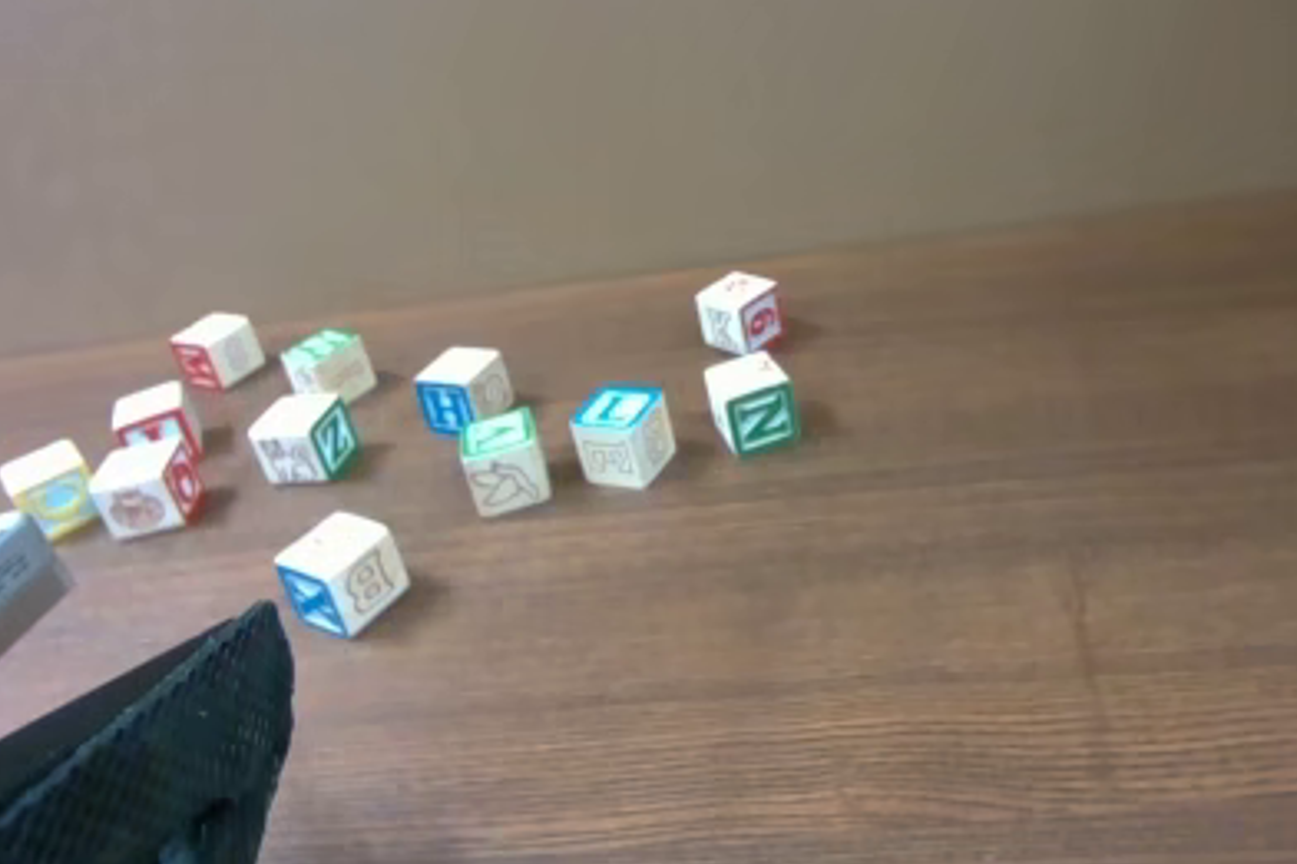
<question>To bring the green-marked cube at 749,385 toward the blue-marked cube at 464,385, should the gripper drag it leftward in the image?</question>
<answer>yes</answer>
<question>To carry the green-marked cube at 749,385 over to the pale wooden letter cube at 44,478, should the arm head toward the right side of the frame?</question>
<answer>no</answer>
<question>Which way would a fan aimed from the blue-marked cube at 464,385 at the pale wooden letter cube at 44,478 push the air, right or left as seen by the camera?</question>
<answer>left</answer>
